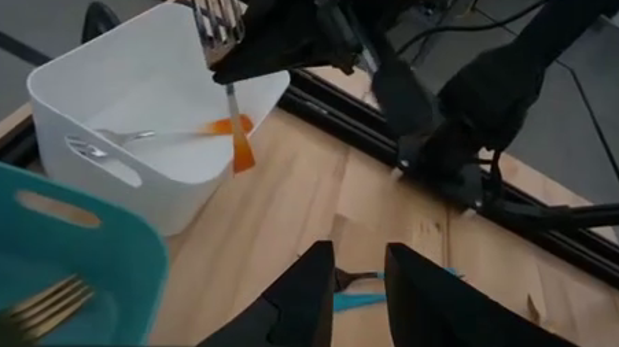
Operator: Measured only along the gripper's pointing direction, how far away from the fingertips is the gold fork at pixel [14, 322] in cm? Round it. Leave out the unit.
Robot: 12
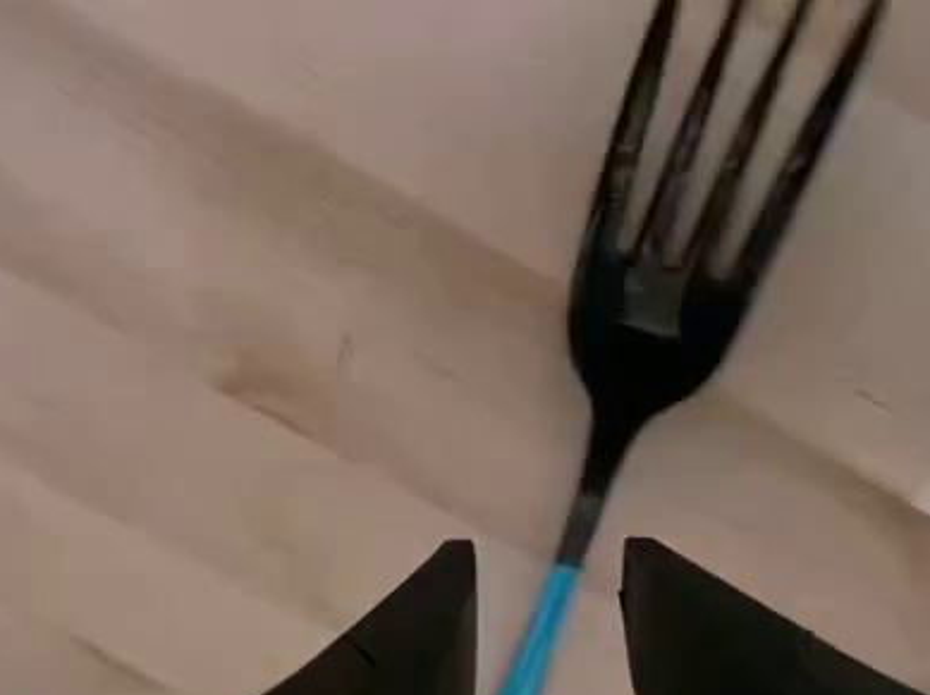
Operator: Measured only along the gripper's pointing direction, how far away from the fingertips is the blue handle at pixel [536, 646] in cm? Round it. Leave out the unit.
Robot: 3
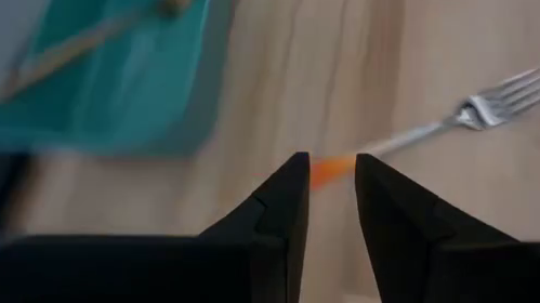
Operator: Measured only along the gripper's pointing direction, how far away from the fingertips is the orange-handled fork at pixel [504, 94] in cm? Round it. Leave out the unit.
Robot: 15
